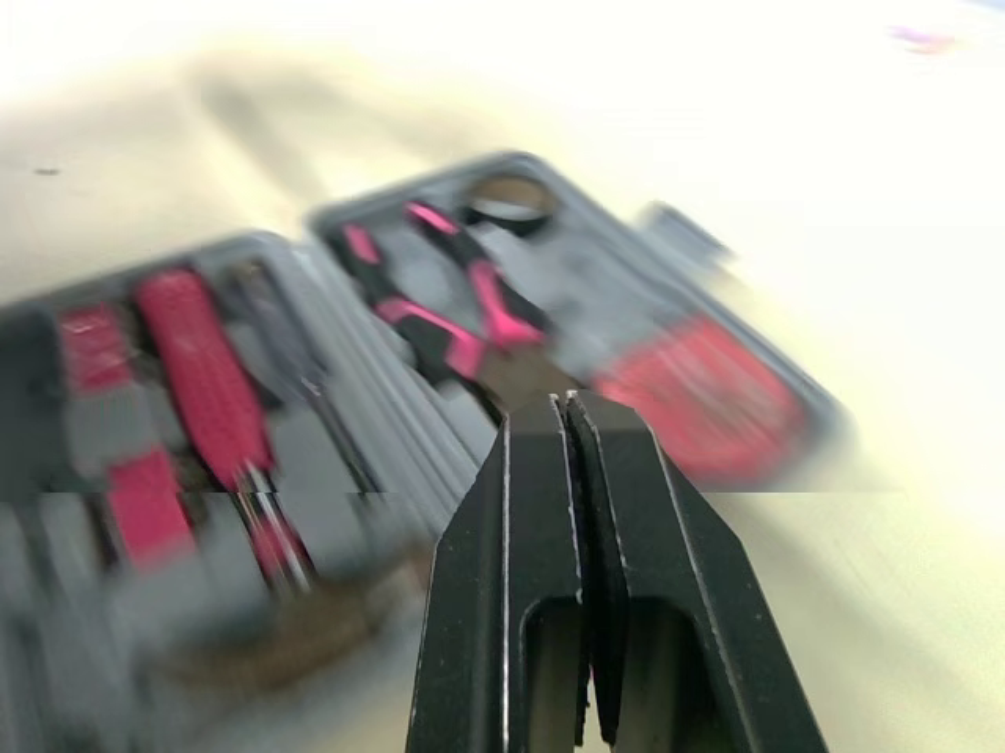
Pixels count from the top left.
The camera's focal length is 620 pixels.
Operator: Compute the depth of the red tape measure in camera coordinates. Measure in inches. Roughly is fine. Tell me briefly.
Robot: Estimated at 8 inches.
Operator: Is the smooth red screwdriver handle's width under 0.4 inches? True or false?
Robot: false
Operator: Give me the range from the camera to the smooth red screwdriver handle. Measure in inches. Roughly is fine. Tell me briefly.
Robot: I'd estimate 8 inches.
